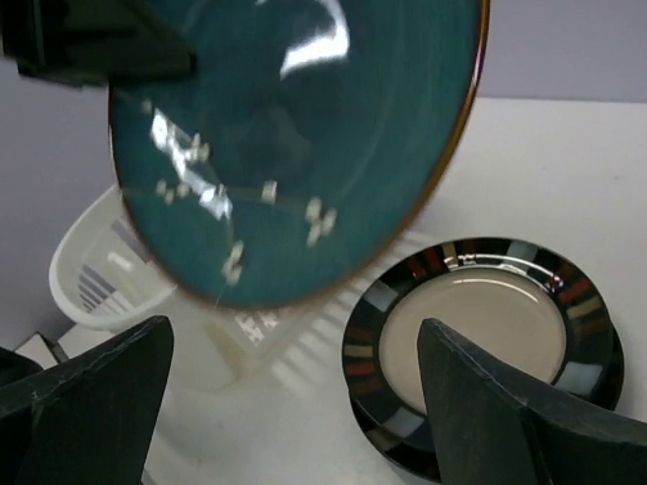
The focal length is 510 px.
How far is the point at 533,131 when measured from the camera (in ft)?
2.214

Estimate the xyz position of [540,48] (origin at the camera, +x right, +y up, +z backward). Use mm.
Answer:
(289, 258, -685)

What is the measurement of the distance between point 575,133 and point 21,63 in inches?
23.72

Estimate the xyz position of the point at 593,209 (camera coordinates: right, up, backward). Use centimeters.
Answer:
(28.1, 3.4, -53.1)

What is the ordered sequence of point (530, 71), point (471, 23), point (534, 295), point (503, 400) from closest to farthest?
point (503, 400) → point (471, 23) → point (534, 295) → point (530, 71)

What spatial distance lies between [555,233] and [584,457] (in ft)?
1.693

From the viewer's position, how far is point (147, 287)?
0.692 m

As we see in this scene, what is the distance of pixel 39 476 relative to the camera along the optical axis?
7.7 cm

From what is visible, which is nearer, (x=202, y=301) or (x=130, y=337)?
(x=130, y=337)

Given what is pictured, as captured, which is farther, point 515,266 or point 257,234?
point 515,266

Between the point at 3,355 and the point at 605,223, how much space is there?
24.35 inches

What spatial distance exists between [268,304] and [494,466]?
0.465ft

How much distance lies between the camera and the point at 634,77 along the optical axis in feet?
2.047

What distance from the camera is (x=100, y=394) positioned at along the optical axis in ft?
0.326

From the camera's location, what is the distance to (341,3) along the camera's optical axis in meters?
0.218

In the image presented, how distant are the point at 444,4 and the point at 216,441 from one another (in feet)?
1.480

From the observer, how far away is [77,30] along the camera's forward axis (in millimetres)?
273

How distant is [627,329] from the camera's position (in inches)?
16.37

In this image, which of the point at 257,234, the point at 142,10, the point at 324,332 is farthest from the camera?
the point at 324,332

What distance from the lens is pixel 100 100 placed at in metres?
0.784

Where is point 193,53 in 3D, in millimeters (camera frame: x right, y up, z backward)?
(-69, 100, -269)

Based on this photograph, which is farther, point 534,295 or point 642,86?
point 642,86

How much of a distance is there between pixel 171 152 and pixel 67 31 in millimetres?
87
